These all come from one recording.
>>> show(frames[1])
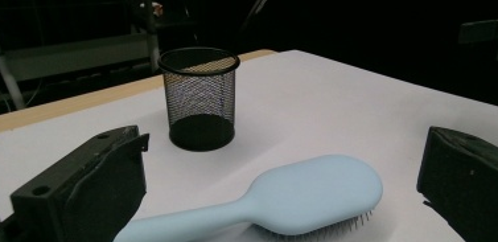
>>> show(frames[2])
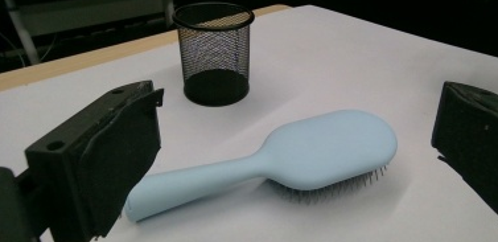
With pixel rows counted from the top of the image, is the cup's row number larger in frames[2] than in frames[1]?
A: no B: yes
A: no
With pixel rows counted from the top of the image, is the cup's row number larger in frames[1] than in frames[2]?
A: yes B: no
A: yes
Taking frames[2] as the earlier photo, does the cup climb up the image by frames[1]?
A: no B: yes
A: no
